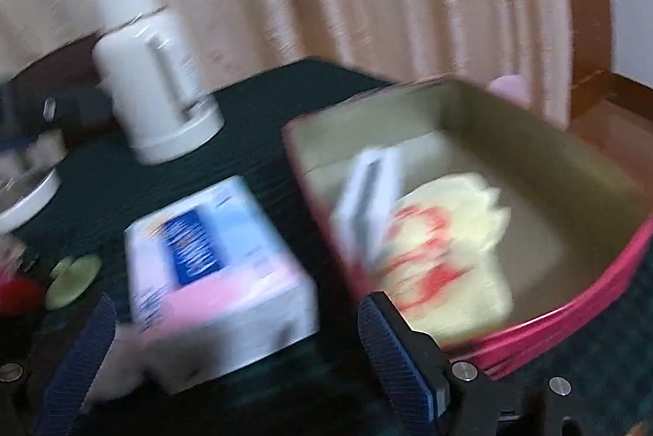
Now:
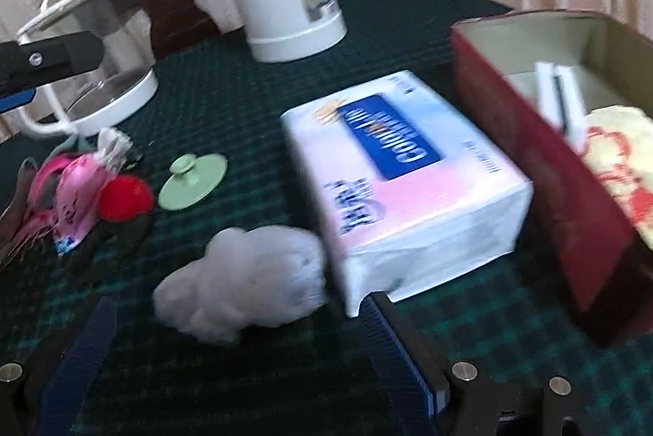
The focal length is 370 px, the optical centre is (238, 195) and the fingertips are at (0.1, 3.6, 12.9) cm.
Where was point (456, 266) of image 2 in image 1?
[248, 354]
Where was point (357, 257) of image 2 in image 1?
[153, 352]
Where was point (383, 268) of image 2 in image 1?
[178, 359]
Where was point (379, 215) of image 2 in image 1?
[166, 318]
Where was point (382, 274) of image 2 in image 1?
[180, 364]
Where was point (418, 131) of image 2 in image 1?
[215, 242]
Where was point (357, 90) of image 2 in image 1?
[185, 202]
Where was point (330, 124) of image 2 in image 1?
[154, 239]
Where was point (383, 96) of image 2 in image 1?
[199, 209]
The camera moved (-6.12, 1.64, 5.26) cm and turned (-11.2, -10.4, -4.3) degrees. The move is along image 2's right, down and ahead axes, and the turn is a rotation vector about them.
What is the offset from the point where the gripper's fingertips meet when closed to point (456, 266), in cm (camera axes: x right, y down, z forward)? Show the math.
In image 1: (248, 354)
Lens distortion: too large to triangulate
Estimated depth ≈ 14.5 cm
Right of the camera ≈ 9.9 cm
Down from the camera ≈ 3.2 cm
From the fingertips = (right, down, depth) - fingertips = (9.9, 3.2, 14.5) - (0.1, 3.6, 12.9) = (9.8, -0.4, 1.6) cm
Would the fingertips close on that exact spot? no
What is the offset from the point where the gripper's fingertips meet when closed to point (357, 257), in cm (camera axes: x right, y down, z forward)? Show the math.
In image 1: (153, 352)
Lens distortion: too large to triangulate
Estimated depth ≈ 13.3 cm
Right of the camera ≈ 4.5 cm
Down from the camera ≈ 2.3 cm
From the fingertips = (right, down, depth) - fingertips = (4.5, 2.3, 13.3) - (0.1, 3.6, 12.9) = (4.4, -1.3, 0.4) cm
Would the fingertips close on that exact spot? maybe
